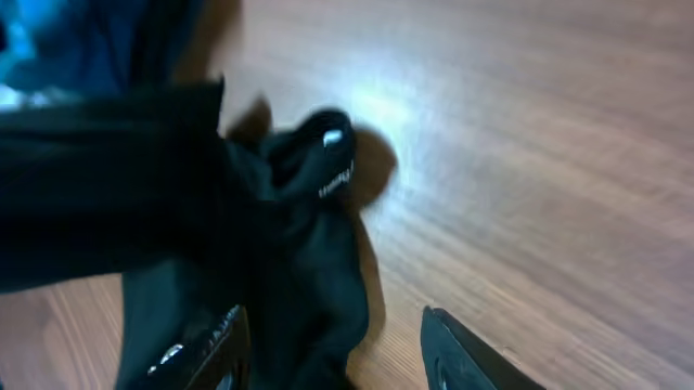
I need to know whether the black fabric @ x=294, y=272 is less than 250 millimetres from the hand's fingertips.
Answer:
yes
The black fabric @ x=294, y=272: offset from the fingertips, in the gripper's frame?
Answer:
left 39 millimetres; down 95 millimetres; forward 148 millimetres
